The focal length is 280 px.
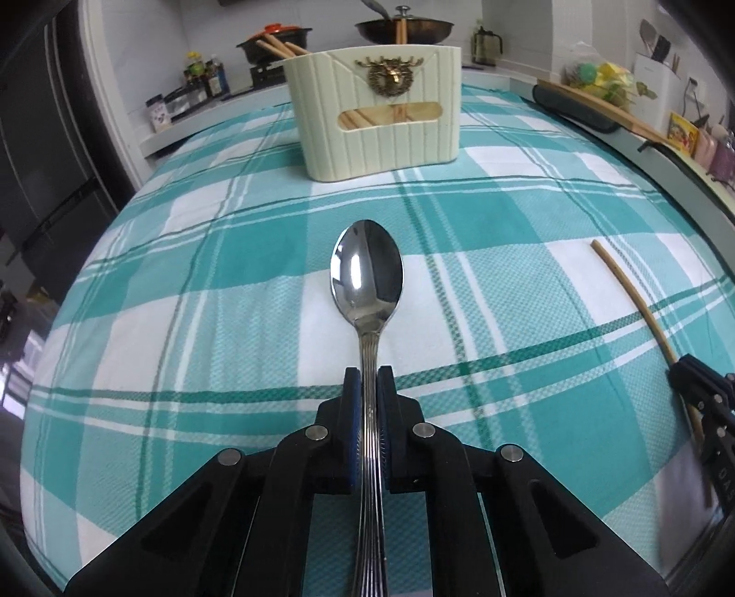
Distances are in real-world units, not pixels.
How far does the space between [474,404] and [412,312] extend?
5.7 centimetres

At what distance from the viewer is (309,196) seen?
232 millimetres

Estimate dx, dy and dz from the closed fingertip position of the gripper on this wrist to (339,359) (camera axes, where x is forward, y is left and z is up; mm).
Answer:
(3, 12, 8)

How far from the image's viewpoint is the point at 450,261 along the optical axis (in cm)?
16.6

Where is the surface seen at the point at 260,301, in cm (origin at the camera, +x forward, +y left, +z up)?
(16.2, 6.2, 0.2)

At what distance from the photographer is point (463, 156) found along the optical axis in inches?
10.32

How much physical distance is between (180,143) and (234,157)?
422 mm

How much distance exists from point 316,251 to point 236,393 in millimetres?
103

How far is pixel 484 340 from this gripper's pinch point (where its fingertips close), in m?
0.061

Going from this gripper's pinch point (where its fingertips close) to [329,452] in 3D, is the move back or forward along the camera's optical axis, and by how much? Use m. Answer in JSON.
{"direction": "back", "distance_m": 0.059}

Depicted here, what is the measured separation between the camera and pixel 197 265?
19.3cm

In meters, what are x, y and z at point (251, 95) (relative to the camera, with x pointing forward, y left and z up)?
(0.500, 0.271, 0.498)

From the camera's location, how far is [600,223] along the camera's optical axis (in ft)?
0.595

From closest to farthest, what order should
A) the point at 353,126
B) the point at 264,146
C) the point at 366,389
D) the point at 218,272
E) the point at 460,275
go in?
the point at 366,389 → the point at 460,275 → the point at 218,272 → the point at 353,126 → the point at 264,146

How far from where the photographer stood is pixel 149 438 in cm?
11.0

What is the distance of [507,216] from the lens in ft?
0.625

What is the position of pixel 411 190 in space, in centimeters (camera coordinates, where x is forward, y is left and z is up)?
(22.1, -3.9, 9.5)

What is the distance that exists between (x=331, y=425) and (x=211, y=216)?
241mm

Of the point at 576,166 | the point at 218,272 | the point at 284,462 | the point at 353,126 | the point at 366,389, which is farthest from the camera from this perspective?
the point at 576,166

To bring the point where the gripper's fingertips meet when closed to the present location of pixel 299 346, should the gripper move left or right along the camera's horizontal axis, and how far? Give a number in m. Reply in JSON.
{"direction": "left", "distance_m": 0.033}

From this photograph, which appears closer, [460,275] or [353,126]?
[460,275]

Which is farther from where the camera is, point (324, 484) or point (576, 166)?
point (576, 166)

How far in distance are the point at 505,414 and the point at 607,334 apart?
3.44 inches

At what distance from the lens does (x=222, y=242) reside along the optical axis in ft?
0.676

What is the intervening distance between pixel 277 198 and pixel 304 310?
0.138 meters

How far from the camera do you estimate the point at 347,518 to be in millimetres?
88

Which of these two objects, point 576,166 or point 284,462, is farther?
point 576,166
